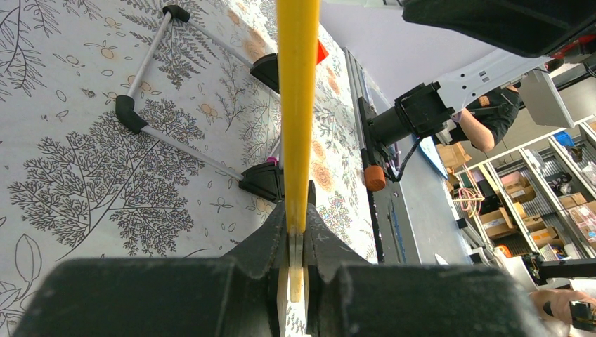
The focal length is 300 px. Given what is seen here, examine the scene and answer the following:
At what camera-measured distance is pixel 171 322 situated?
3.0 cm

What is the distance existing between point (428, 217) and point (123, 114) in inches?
24.33

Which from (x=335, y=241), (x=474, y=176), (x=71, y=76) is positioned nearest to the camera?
(x=335, y=241)

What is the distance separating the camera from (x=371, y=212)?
43.4 centimetres

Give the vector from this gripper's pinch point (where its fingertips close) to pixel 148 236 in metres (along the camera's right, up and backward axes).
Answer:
(-0.084, -0.018, -0.022)

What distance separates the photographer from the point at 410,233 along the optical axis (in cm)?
51.2

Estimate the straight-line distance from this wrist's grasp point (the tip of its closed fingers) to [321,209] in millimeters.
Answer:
186

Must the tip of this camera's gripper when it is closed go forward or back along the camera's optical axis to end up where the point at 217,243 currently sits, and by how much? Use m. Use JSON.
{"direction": "forward", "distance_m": 0.055}

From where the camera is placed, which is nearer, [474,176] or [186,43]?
[186,43]

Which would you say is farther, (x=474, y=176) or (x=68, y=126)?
(x=474, y=176)

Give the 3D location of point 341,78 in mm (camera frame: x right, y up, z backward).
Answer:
(87, 194, -627)

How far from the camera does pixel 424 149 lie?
3.075 ft

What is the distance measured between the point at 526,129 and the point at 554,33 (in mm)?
4454

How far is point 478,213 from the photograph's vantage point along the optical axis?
404.0cm

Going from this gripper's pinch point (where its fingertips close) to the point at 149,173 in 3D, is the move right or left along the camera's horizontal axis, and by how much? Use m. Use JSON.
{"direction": "left", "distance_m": 0.092}

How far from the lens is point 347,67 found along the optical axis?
715mm

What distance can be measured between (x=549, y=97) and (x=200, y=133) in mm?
1176

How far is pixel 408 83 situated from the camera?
87.2 centimetres

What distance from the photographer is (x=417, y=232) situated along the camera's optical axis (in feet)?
1.793

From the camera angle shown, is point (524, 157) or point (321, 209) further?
point (524, 157)

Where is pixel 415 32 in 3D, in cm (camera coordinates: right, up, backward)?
(29.5, 35.3, -76.0)

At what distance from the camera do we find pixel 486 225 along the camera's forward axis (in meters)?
3.906

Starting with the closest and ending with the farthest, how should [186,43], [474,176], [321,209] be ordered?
[186,43] < [321,209] < [474,176]

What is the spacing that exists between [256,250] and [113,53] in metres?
0.199

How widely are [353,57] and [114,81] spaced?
0.714 metres

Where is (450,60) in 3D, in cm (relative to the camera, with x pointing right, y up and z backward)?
(41.2, 30.4, -81.9)

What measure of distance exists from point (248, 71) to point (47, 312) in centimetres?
33.9
